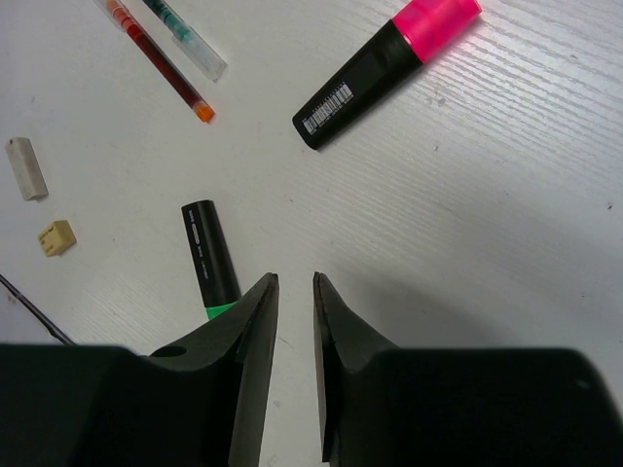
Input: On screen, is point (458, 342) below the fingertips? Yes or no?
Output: yes
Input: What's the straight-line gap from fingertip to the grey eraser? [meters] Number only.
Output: 0.332
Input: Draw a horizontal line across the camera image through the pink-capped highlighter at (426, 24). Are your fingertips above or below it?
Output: below
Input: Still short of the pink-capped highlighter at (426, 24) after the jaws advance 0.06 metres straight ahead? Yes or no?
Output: yes
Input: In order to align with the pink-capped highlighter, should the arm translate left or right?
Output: right
